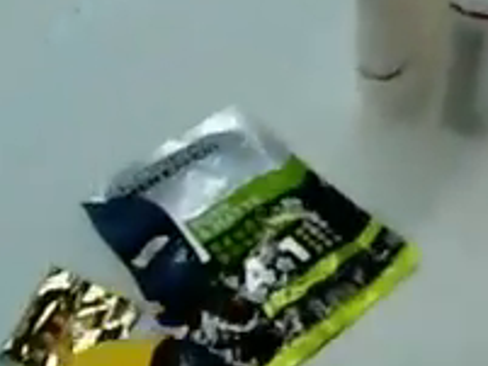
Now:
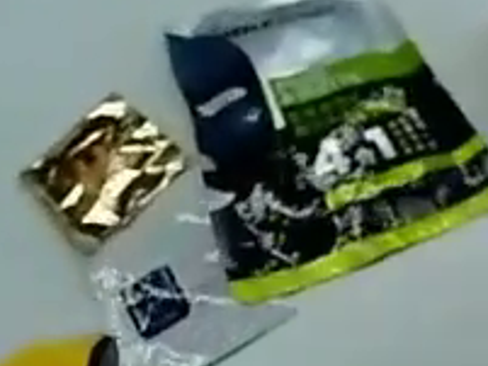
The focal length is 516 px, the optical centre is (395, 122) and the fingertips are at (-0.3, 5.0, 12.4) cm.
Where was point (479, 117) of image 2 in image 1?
[369, 202]
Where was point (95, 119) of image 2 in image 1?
[46, 294]
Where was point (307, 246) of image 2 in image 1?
[261, 351]
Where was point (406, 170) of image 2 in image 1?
[323, 266]
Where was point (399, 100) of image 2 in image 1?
[298, 208]
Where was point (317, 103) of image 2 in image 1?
[231, 232]
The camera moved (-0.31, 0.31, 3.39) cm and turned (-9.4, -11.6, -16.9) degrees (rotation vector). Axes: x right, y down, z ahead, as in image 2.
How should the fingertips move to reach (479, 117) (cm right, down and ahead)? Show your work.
In image 1: (369, 202)
Lens distortion: too large to triangulate
Estimated depth ≈ 23.3 cm
Right of the camera = (x − centre x) × depth / focal length = (479 − 395) × 23.3 / 516 = 3.8 cm
Down from the camera = (y − centre y) × depth / focal length = (117 − 122) × 23.3 / 516 = -0.2 cm
Offset = (right, down, depth) − fingertips = (3.8, -0.2, 23.3) − (-0.3, 5.0, 12.4) = (4.1, -5.2, 10.9) cm
Between the fingers? no
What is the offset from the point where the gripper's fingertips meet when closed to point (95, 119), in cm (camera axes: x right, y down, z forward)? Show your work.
In image 1: (46, 294)
Lens distortion: too large to triangulate
Estimated depth ≈ 21.1 cm
Right of the camera ≈ -14.0 cm
Down from the camera ≈ -0.1 cm
Offset = (right, down, depth) − fingertips = (-14.0, -0.1, 21.1) − (-0.3, 5.0, 12.4) = (-13.7, -5.1, 8.7) cm
Between the fingers? no
